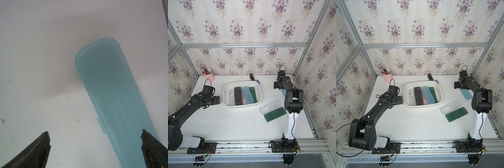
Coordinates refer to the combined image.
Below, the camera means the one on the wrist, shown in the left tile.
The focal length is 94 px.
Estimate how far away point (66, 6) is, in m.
0.15
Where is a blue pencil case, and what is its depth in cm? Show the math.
Position in the image: (111, 94)
Edges: (97, 114), (141, 95)
Apparent size = √((141 − 97)² + (114 − 95)²) = 48 px
Physical size ≈ 8.5 cm
Depth = focal length × physical size / apparent size = 94 × 8.5 / 48 = 16.6 cm
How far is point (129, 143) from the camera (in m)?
0.16
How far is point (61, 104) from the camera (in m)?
0.14
